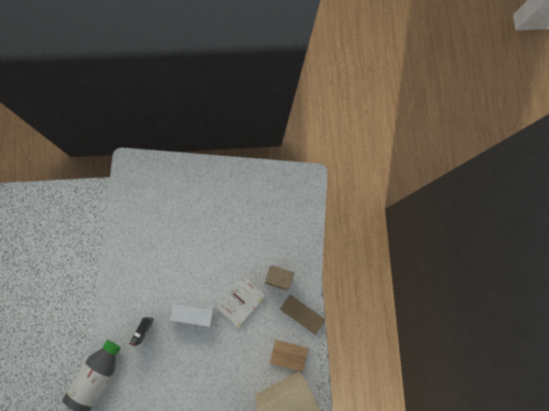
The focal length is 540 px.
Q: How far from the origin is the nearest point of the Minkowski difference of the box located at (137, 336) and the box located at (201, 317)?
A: 1.3 inches
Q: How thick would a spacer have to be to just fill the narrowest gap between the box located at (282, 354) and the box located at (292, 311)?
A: 1.1 inches
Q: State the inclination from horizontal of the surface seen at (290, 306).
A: 0 deg
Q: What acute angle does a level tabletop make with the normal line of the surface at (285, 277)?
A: 90 deg
